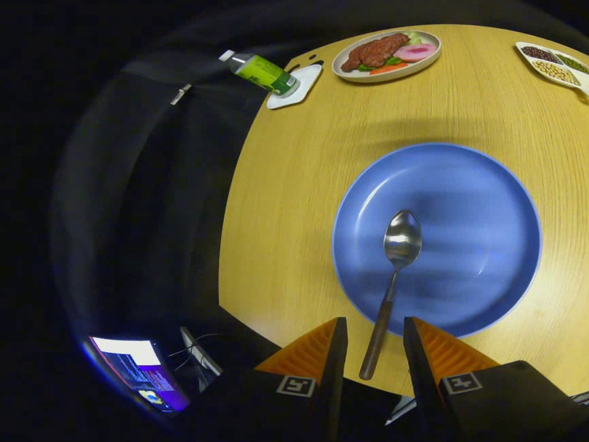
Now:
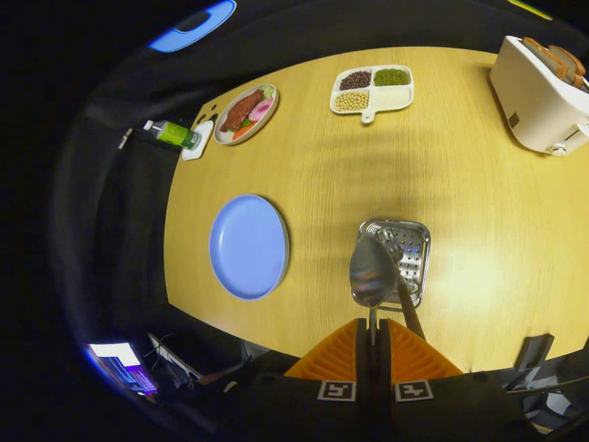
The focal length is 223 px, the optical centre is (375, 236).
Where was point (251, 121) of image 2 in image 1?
[403, 60]
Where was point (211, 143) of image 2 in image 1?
[323, 85]
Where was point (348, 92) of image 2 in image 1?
[541, 61]
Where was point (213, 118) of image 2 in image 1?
[319, 63]
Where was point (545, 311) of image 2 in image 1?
out of view
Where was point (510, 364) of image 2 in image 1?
out of view
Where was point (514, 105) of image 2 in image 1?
out of view
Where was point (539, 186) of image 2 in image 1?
out of view
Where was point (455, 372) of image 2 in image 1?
on the gripper
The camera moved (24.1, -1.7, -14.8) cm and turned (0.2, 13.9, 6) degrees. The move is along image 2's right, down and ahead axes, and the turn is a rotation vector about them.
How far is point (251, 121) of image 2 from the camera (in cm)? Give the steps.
Same point in image 1: (403, 60)
Lens distortion: too large to triangulate
Depth ≈ 39.2 cm
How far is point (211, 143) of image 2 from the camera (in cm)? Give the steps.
Same point in image 1: (323, 85)
Lens distortion: too large to triangulate
Depth ≈ 43.5 cm
